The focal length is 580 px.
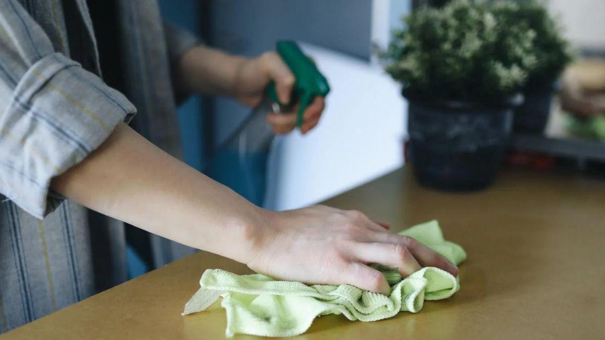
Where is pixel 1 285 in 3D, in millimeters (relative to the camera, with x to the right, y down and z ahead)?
(-352, 136, 681)

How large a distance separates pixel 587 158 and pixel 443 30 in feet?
1.27

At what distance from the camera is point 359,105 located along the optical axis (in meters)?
1.93

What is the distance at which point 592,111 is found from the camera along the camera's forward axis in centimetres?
125

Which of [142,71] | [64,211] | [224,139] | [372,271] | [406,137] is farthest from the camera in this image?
[224,139]

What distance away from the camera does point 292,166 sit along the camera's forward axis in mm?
2137

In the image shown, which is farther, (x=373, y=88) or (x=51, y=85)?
(x=373, y=88)

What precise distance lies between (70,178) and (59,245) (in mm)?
221

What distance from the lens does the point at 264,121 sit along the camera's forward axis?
1.49 metres

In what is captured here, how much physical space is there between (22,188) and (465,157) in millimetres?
688

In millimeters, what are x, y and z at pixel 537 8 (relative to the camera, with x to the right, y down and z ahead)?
(449, -308, 1113)

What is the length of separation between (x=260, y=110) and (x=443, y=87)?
1.61ft

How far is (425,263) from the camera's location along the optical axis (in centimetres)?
65

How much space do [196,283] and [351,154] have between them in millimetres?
1379

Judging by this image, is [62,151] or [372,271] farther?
[372,271]

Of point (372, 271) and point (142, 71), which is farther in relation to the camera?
point (142, 71)

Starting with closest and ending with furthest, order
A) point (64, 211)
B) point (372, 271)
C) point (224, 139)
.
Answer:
point (372, 271), point (64, 211), point (224, 139)

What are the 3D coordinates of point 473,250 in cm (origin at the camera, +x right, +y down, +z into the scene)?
(23, 11, 77)

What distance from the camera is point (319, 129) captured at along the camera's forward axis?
2027mm

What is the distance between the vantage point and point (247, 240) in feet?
1.91

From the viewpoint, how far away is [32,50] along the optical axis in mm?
512

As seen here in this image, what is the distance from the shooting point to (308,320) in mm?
542

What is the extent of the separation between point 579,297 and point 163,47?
705mm
